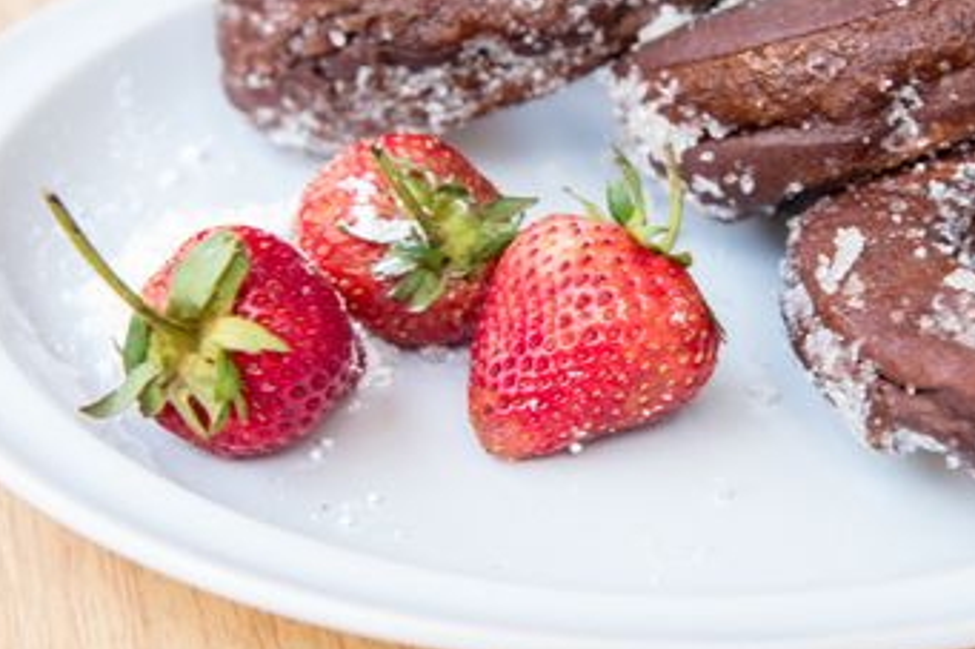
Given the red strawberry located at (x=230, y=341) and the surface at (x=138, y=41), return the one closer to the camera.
The red strawberry located at (x=230, y=341) is closer.
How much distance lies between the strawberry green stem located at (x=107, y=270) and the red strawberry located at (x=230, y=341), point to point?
Around 1.8 centimeters.
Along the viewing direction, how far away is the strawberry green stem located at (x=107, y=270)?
Depth: 36.7 centimeters.
